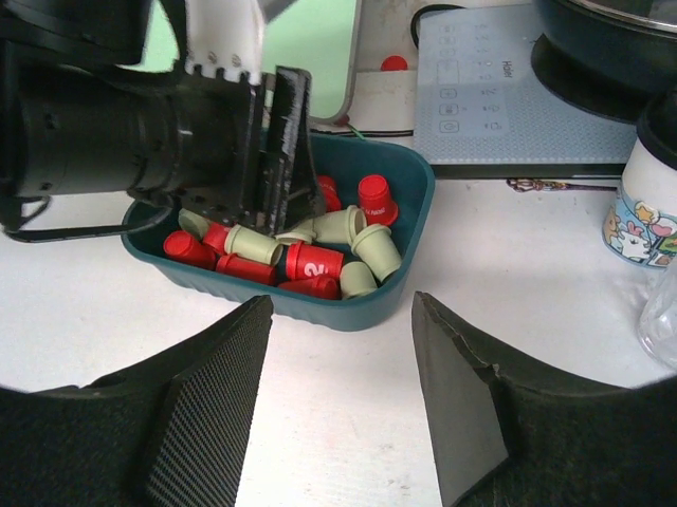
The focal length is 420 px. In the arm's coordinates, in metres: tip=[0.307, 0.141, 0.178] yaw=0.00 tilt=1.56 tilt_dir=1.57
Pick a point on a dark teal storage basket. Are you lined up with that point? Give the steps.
Dark teal storage basket: at (346, 161)
Where the gripper would land if lowered straight down: (376, 437)
Error right in the picture ≈ -0.009 m
Error up in the picture ≈ 0.225 m
Picture right, in the arm's axes = (cos(yaw), sin(yaw)) = (cos(0.00), sin(0.00)) = (1.000, 0.000)
Picture up, in the arm's axes = (-sin(yaw), cos(yaw)) = (0.000, 1.000)
Move = error right × picture right + error up × picture up = -0.009 × (1.000, 0.000) + 0.225 × (0.000, 1.000) = (-0.009, 0.225) m
New position = tip + move = (0.307, 0.141) + (-0.009, 0.225) = (0.298, 0.366) m
Length of the move = √((-0.009)² + 0.225²) = 0.225 m
Lined up (within 0.02 m)? 0.225 ≥ 0.02, so no
